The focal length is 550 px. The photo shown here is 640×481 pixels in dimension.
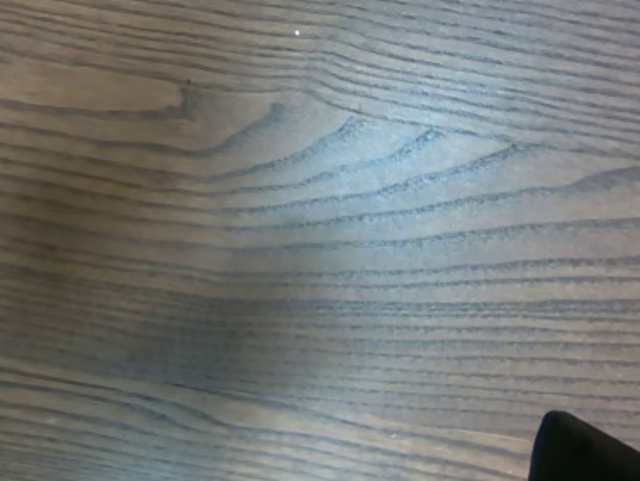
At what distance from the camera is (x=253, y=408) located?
0.23 meters

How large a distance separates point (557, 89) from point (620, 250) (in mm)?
71

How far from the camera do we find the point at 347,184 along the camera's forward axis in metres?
0.23

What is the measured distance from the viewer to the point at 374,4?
0.716 ft

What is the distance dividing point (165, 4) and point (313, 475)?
20.3 centimetres

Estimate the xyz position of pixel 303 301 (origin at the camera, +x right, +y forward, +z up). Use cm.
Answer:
(-0.8, 22.8, -2.5)

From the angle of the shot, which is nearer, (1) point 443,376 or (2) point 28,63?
(2) point 28,63

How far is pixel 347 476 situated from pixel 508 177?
0.14m

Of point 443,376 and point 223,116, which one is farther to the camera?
point 443,376

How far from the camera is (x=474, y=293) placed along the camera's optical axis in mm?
238

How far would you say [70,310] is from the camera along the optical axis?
21.5 cm

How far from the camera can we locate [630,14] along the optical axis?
23.2cm

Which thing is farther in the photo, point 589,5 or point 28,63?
point 589,5

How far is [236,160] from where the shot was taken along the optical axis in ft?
0.71

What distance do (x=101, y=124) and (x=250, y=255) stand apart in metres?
0.08

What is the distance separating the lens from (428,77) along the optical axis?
8.83 inches

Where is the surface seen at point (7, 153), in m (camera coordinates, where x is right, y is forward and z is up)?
(-0.125, 0.204, 0.035)

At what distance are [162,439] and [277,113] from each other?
0.475 ft

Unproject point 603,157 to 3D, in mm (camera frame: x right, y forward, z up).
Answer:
(111, 238, 33)

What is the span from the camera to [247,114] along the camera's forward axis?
0.709 ft

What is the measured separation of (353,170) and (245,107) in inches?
1.96
